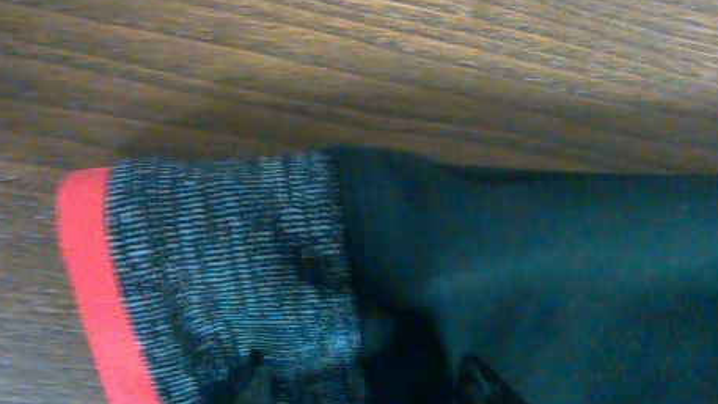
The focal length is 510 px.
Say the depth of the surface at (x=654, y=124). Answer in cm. The camera sees the surface at (x=654, y=124) at a depth of 13.0 centimetres.
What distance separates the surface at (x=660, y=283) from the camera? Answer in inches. The estimated depth of the surface at (x=660, y=283) from the camera is 4.9 inches.
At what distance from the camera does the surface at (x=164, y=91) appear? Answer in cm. Looking through the camera, the surface at (x=164, y=91) is about 10.4 centimetres away.
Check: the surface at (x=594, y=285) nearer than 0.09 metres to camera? Nope.
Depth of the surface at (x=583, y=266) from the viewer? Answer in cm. The range from the camera to the surface at (x=583, y=266) is 11.8 centimetres.
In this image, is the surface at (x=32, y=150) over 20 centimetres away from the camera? Nope.
